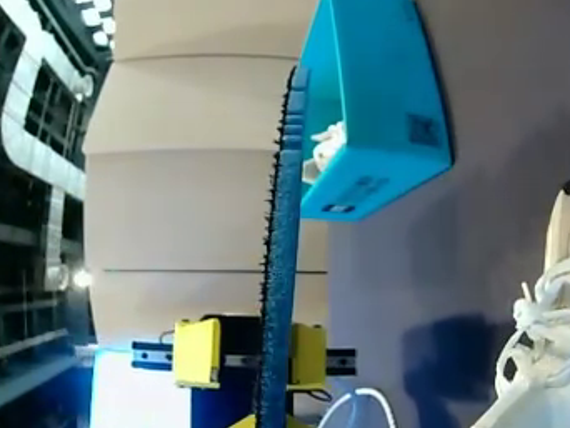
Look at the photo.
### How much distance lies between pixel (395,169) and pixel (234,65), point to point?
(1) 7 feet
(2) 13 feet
1

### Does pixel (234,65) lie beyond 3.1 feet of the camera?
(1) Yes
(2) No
1

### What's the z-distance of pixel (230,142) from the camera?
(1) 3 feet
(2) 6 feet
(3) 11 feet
2

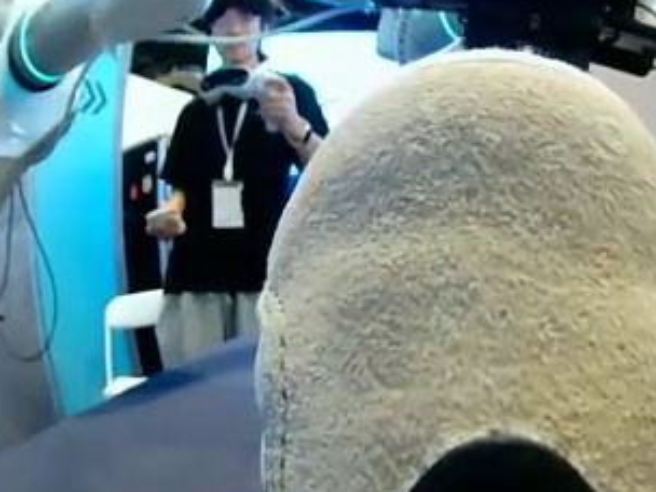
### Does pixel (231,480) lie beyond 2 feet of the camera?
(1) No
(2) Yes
1

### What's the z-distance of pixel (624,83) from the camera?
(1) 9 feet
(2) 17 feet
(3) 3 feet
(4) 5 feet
4

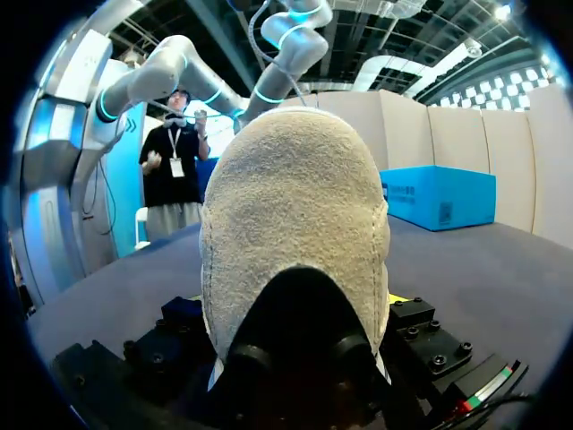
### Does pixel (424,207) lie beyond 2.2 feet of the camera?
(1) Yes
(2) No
2

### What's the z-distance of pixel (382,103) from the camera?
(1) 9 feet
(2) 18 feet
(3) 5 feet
3

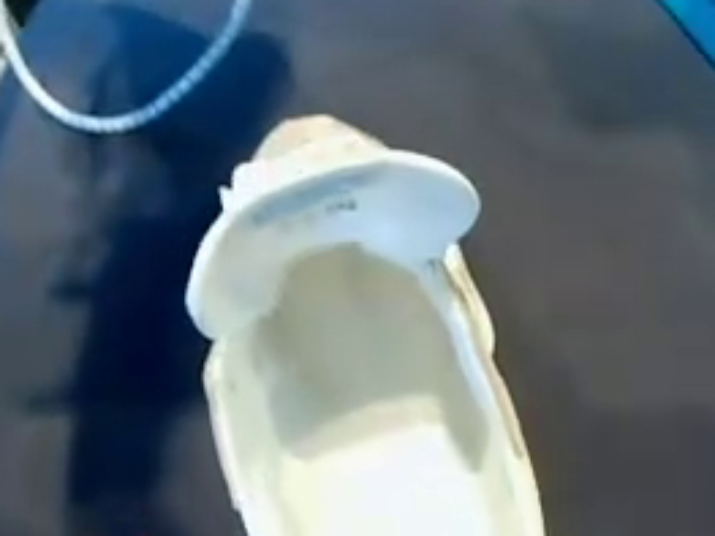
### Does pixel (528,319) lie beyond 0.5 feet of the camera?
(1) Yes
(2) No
1

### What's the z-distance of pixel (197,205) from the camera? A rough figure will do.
1 foot

